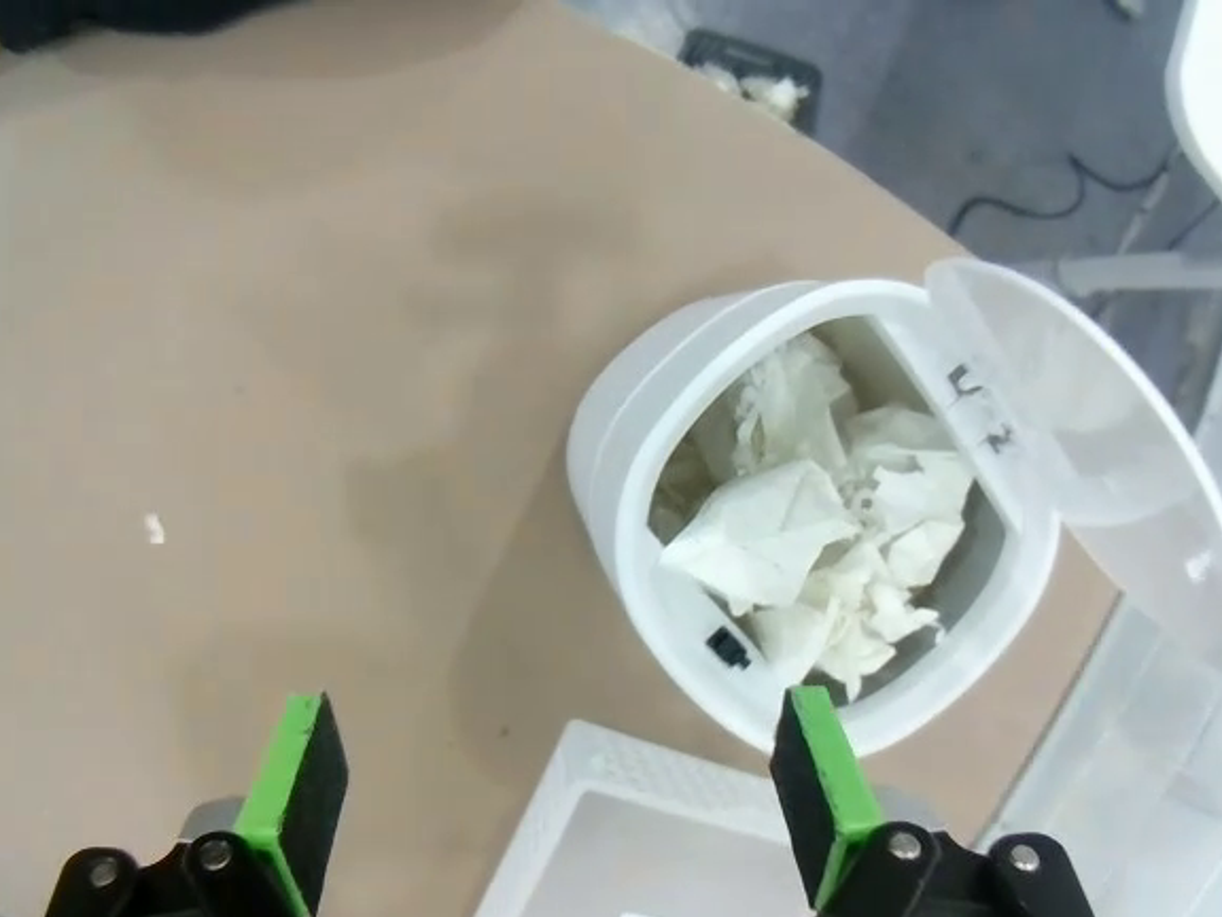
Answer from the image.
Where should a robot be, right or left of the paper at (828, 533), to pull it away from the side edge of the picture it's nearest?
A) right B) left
B
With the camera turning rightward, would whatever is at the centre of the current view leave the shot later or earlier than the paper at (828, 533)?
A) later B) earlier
B
